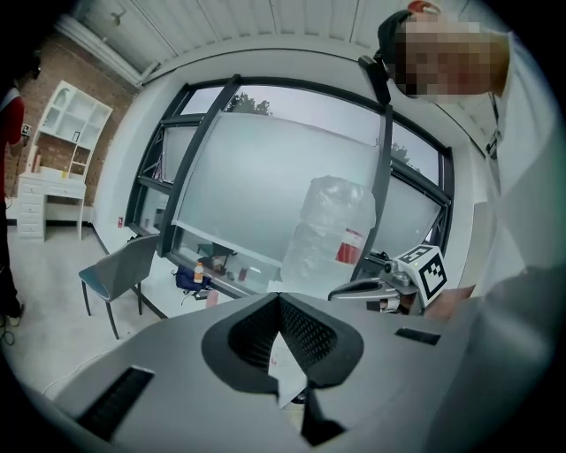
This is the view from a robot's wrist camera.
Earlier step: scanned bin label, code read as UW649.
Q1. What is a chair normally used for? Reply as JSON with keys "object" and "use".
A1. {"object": "chair", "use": "sitting on"}

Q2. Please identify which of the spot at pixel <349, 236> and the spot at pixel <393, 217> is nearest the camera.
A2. The nearer one is the spot at pixel <349, 236>.

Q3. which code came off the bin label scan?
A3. The bin label code was UW649.

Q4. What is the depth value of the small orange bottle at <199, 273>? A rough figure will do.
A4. The small orange bottle at <199, 273> sits about 98 cm away.

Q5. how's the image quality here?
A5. Soft, with fisheye distortion and dark corners

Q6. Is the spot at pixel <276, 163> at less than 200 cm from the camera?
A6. yes

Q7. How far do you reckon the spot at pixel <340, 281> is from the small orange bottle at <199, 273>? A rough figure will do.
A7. approx 108 cm

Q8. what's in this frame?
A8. A fisheye view over a dark ridged gripper in a bright room, with a chair, a white desk with shelves, large windows, a big clear plastic bag or container, and a person in white at the right.

